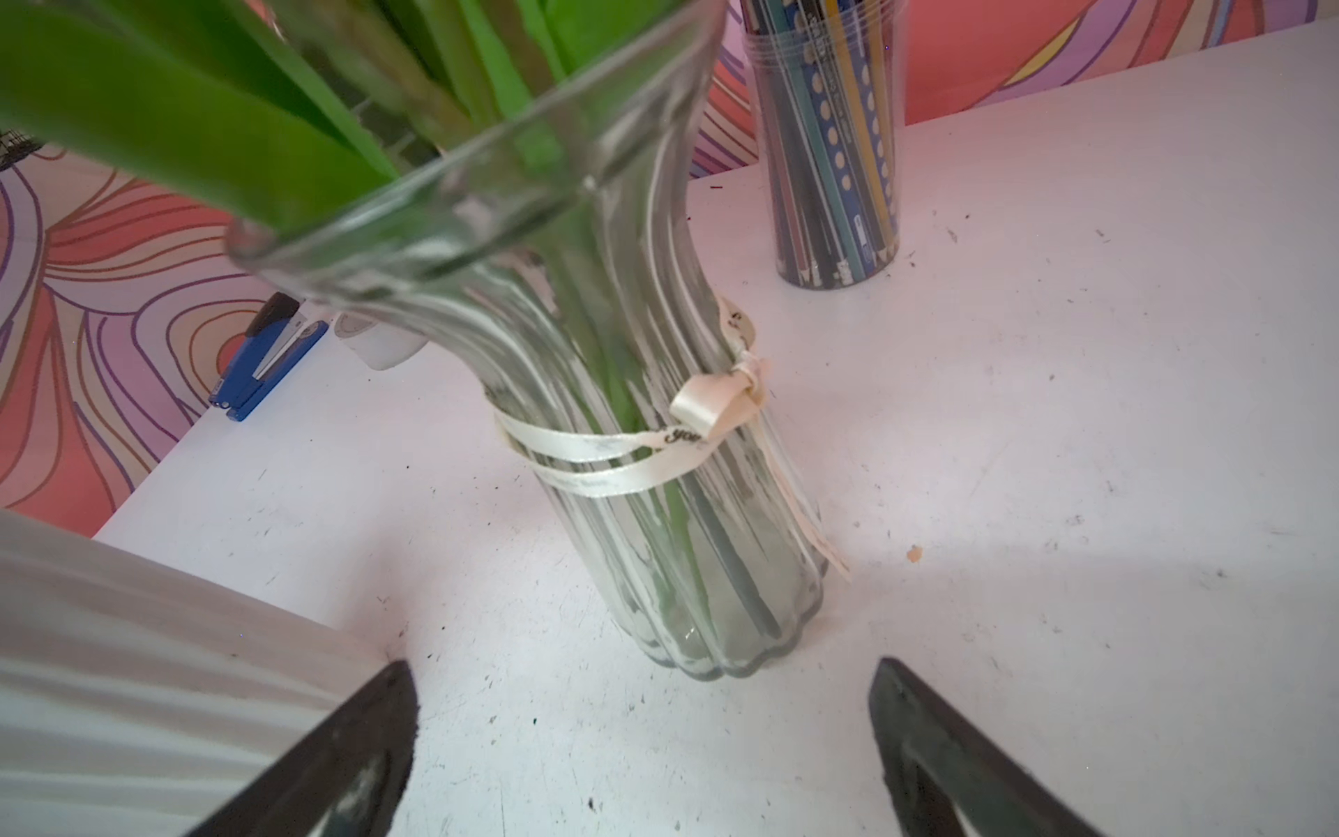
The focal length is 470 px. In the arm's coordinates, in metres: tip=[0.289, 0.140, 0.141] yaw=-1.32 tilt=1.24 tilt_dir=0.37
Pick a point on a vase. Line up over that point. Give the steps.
Vase: at (574, 315)
Where the gripper would land: (755, 785)
Gap right in the image ≈ 0.002 m
Gap up in the image ≈ 0.048 m
Image right, in the arm's axes = (cos(yaw), sin(yaw)) = (cos(-1.32), sin(-1.32)) = (0.248, -0.969)
Image up, in the arm's axes = (-sin(yaw), cos(yaw)) = (0.969, 0.248)
Move = gap right × image right + gap up × image up = 0.002 × (0.248, -0.969) + 0.048 × (0.969, 0.248) = (0.047, 0.010) m
Goal = tip + move = (0.289, 0.140) + (0.047, 0.010) = (0.336, 0.150) m
Length of the move = √(0.047² + 0.010²) = 0.048 m
Lined up before the move (within 0.02 m)? 0.048 ≥ 0.02, so no
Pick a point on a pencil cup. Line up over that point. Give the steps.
Pencil cup: at (825, 47)
Where the gripper would land: (755, 785)
Gap right in the image ≈ 0.098 m
Gap up in the image ≈ 0.257 m
Image right, in the arm's axes = (cos(yaw), sin(yaw)) = (cos(-1.32), sin(-1.32)) = (0.248, -0.969)
Image up, in the arm's axes = (-sin(yaw), cos(yaw)) = (0.969, 0.248)
Move = gap right × image right + gap up × image up = 0.098 × (0.248, -0.969) + 0.257 × (0.969, 0.248) = (0.273, -0.031) m
Goal = tip + move = (0.289, 0.140) + (0.273, -0.031) = (0.562, 0.109) m
Length of the move = √(0.273² + (-0.031)²) = 0.275 m
Lined up before the move (within 0.02 m)? 0.275 ≥ 0.02, so no
